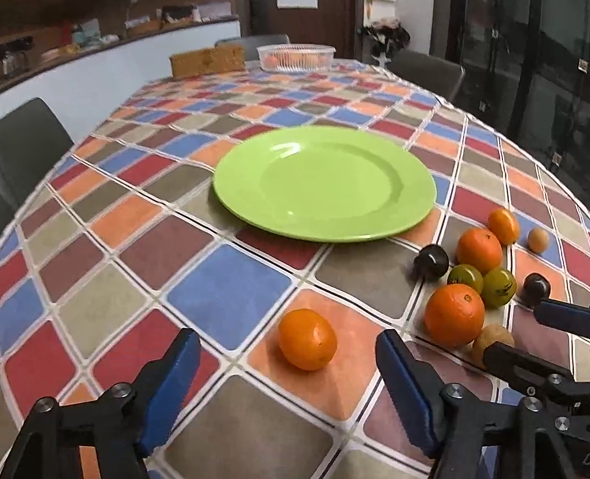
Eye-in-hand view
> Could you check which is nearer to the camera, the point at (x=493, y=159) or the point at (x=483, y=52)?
The point at (x=493, y=159)
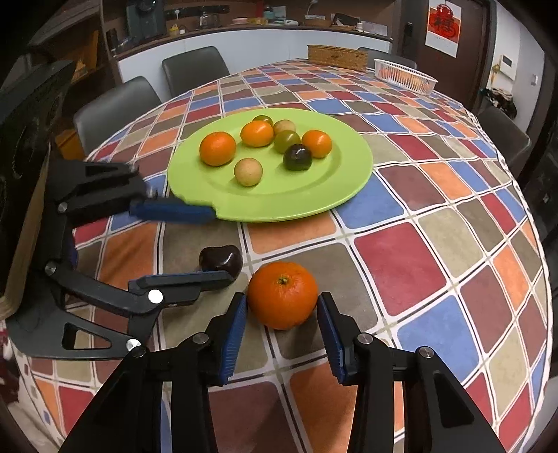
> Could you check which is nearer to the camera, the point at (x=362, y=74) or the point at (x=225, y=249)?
The point at (x=225, y=249)
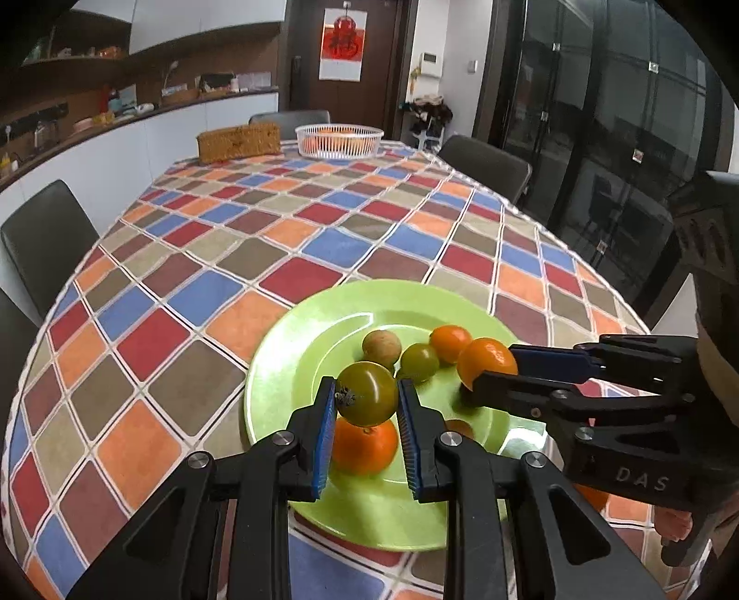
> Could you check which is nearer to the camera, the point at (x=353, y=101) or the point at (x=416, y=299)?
The point at (x=416, y=299)
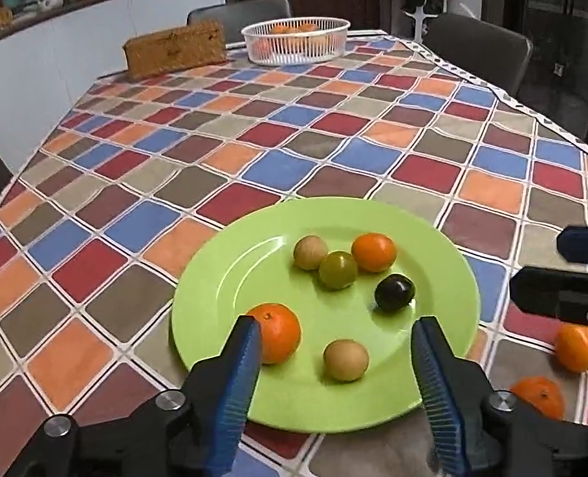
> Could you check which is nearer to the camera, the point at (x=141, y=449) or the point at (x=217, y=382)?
The point at (x=141, y=449)
